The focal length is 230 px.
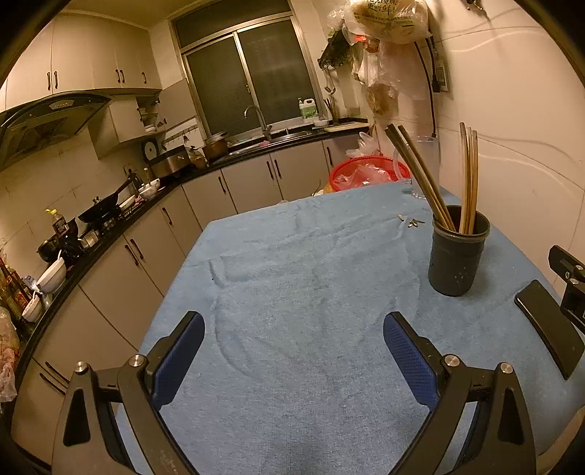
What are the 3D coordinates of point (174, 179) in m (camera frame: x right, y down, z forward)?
(-0.869, -0.529, 1.463)

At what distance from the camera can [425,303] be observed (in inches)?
10.08

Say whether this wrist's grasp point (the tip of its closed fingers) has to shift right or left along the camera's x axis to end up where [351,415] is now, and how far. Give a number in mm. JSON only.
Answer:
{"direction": "right", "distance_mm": 62}

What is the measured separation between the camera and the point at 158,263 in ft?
3.765

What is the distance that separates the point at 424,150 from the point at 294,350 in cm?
48.6

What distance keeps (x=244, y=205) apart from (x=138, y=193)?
84.3 centimetres

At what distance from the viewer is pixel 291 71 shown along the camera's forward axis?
5.124 ft

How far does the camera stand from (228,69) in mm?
1508

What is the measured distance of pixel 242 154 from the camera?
1439 millimetres

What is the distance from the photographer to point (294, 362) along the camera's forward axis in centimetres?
24.5

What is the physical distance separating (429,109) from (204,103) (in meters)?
1.962

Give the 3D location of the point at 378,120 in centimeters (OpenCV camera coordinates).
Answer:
(50.6, -74.7, 105.7)

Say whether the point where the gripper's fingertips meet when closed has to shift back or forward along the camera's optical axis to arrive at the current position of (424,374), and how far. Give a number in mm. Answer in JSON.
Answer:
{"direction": "back", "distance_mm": 67}

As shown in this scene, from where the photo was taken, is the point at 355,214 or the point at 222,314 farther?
the point at 355,214

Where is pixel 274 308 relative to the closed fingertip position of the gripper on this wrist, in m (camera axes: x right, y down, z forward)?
(-0.024, 0.053, 0.197)

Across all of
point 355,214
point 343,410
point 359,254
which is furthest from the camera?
point 355,214

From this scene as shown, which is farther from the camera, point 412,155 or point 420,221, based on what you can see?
point 420,221

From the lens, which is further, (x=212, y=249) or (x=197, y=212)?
(x=197, y=212)

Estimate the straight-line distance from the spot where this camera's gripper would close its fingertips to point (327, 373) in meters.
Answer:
0.145

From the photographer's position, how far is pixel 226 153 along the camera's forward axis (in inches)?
70.10

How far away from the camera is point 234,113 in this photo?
1767mm

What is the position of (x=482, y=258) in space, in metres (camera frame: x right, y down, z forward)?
(0.319, 0.014, 0.271)

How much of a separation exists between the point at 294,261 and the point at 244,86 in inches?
78.63

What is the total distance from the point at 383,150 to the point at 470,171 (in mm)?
1119

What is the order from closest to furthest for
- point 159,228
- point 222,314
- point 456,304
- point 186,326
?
1. point 186,326
2. point 456,304
3. point 222,314
4. point 159,228

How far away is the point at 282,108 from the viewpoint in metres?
1.759

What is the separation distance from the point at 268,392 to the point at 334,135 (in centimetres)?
145.8
